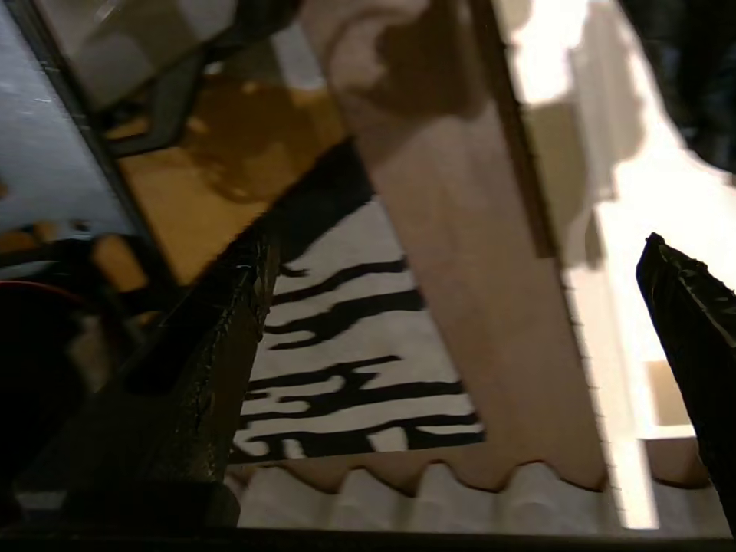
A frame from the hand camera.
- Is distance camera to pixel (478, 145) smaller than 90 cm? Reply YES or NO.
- YES
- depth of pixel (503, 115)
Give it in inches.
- Approximately 22.8 in
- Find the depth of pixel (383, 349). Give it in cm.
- Approximately 82.1 cm
